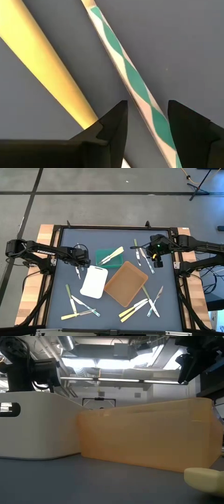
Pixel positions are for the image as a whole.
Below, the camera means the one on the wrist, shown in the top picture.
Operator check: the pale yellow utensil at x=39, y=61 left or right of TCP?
Left
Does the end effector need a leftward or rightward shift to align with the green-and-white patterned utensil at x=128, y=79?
Left
